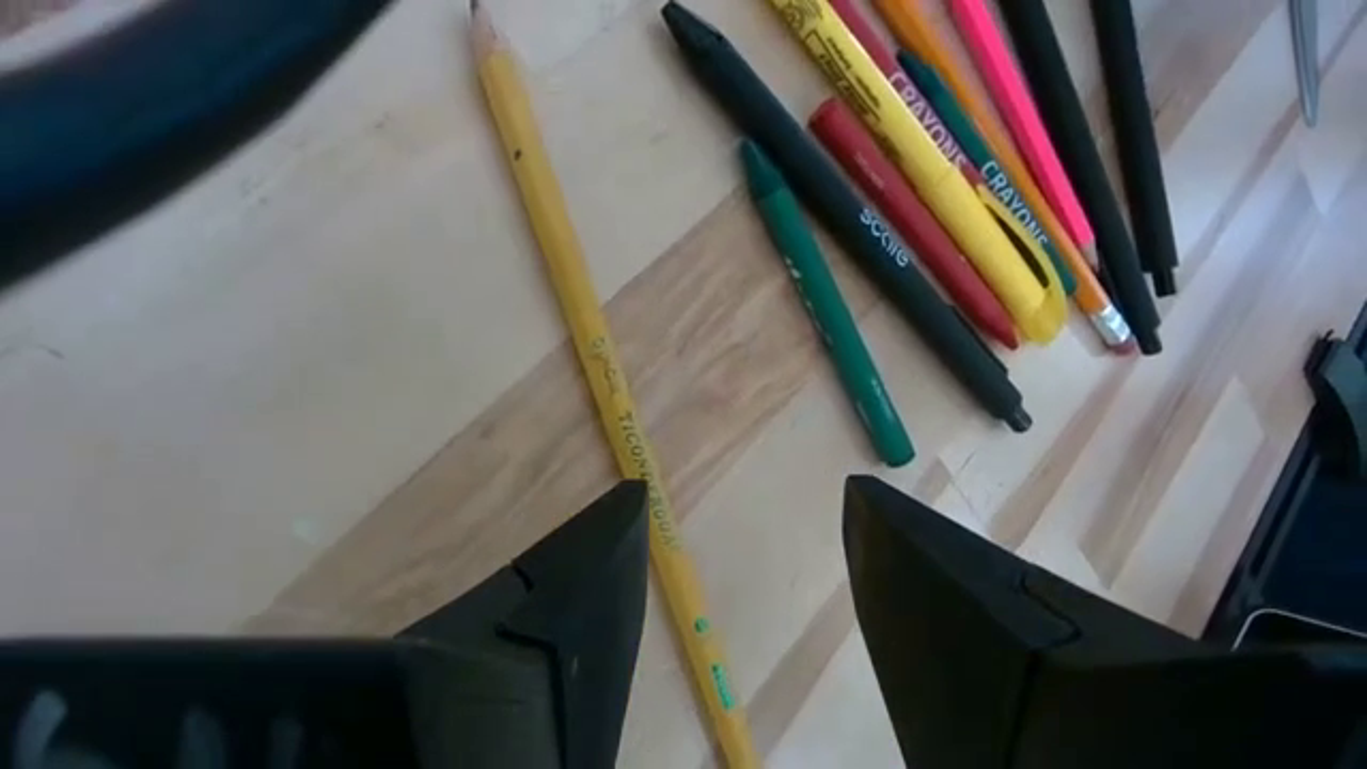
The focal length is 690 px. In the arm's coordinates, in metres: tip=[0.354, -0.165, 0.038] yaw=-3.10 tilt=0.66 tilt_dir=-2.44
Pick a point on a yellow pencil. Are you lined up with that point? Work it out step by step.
Yellow pencil: at (571, 302)
Going straight down, the gripper lands at: (633, 489)
Gap right in the image ≈ -0.015 m
Gap up in the image ≈ 0.038 m
Image right, in the arm's axes = (cos(yaw), sin(yaw)) = (cos(-3.10), sin(-3.10)) = (-0.999, -0.042)
Image up, in the arm's axes = (-sin(yaw), cos(yaw)) = (0.042, -0.999)
Move = gap right × image right + gap up × image up = -0.015 × (-0.999, -0.042) + 0.038 × (0.042, -0.999) = (0.017, -0.037) m
Goal = tip + move = (0.354, -0.165) + (0.017, -0.037) = (0.371, -0.202) m
Distance to move = √(0.017² + (-0.037)²) = 0.041 m
Lined up (within 0.02 m)? 0.041 ≥ 0.02, so no
